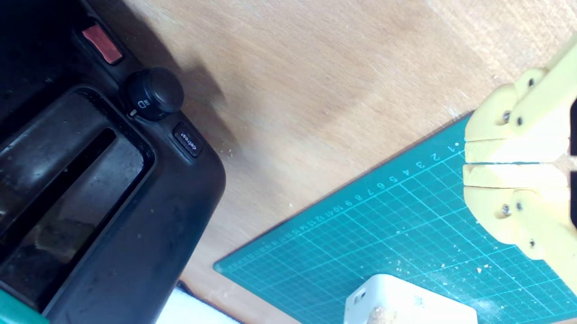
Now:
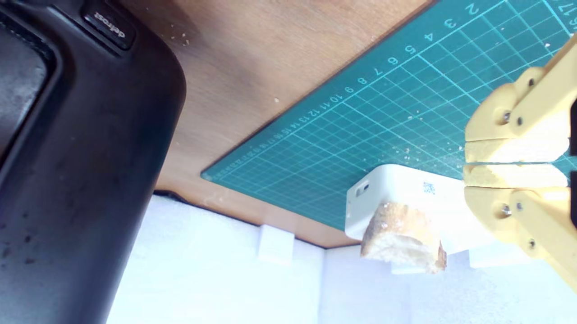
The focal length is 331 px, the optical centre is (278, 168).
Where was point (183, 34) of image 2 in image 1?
[229, 150]
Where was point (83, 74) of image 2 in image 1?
[166, 169]
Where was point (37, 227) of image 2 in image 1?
[115, 268]
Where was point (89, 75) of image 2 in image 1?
[169, 170]
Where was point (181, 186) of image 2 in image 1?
[192, 276]
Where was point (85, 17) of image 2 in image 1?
[175, 134]
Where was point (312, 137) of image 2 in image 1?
[317, 240]
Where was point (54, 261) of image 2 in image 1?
[118, 296]
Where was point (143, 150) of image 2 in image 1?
[190, 226]
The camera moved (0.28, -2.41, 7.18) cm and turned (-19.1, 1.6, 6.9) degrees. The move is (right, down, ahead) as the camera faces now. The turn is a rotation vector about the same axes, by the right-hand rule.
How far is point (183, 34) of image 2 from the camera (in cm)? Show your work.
Match in image 1: (229, 150)
Lens distortion: small
With the camera's turn undone = (229, 150) rotated by (19.1, -1.6, -6.9) degrees = (206, 40)
Parallax in x = 206 - 183 = 23 px
Pixels from centre = 206 - 278 = -72 px
Depth = (focal length * move right - pixels from centre * move ahead) / parallax = (331 * 0.28 - (-72) * 7.18) / 23 = (92.68 - (-516.96)) / 23 = 609.64 / 23 = 26.5 cm
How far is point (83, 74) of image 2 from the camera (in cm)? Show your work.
Match in image 1: (166, 169)
Lens distortion: small
With the camera's turn undone = (166, 169) rotated by (19.1, -1.6, -6.9) degrees = (144, 70)
Parallax in x = 144 - 83 = 61 px
Pixels from centre = 144 - 278 = -134 px
Depth = (focal length * move right - pixels from centre * move ahead) / parallax = (331 * 0.28 - (-134) * 7.18) / 61 = (92.68 - (-962.12)) / 61 = 1054.8 / 61 = 17.3 cm
